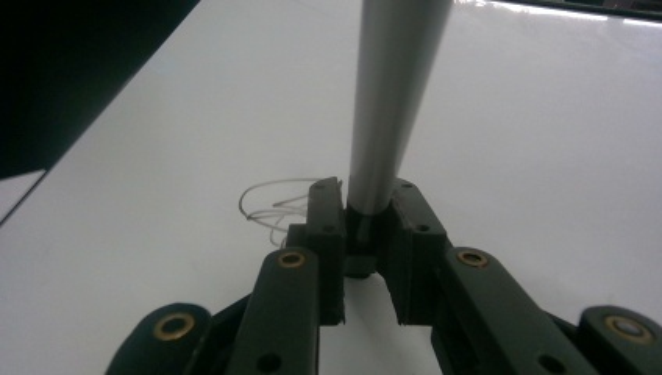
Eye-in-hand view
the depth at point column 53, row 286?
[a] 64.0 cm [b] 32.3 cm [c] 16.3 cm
[c] 16.3 cm
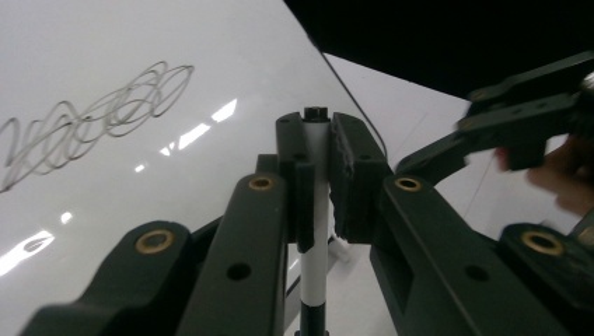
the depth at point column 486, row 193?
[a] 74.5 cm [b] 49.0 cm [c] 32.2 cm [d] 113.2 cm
[c] 32.2 cm
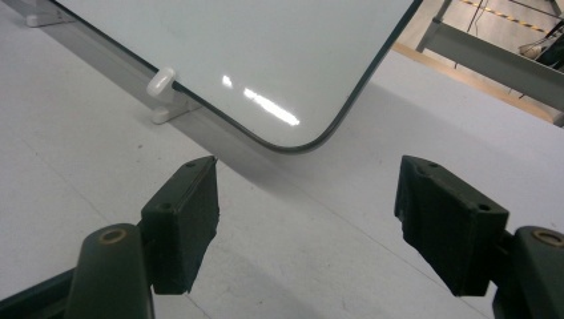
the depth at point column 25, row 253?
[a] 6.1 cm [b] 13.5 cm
[b] 13.5 cm
